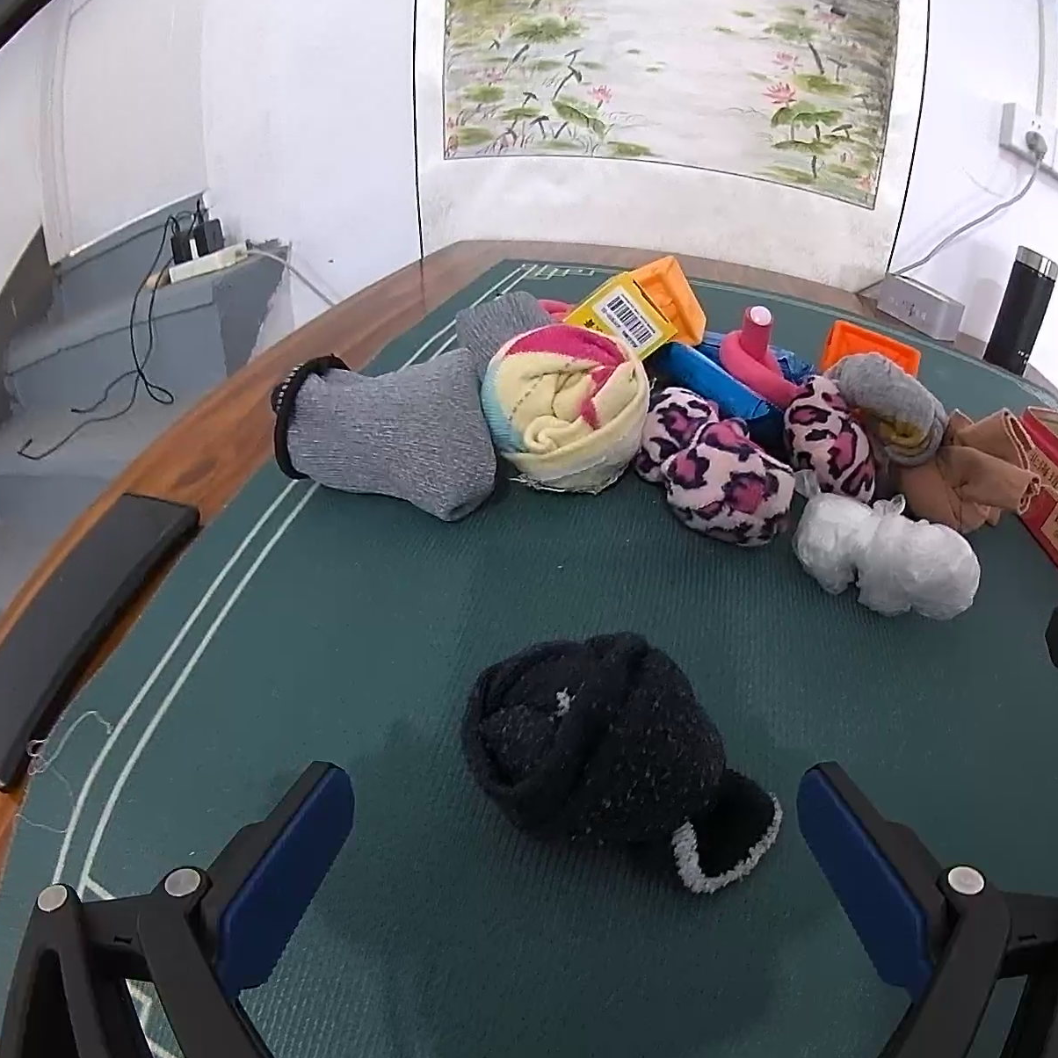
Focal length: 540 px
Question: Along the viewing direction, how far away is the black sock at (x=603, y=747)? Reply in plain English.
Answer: Looking through the camera, the black sock at (x=603, y=747) is about 10.9 cm away.

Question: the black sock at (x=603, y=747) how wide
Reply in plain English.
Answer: Edge to edge, the black sock at (x=603, y=747) spans 4.9 cm.

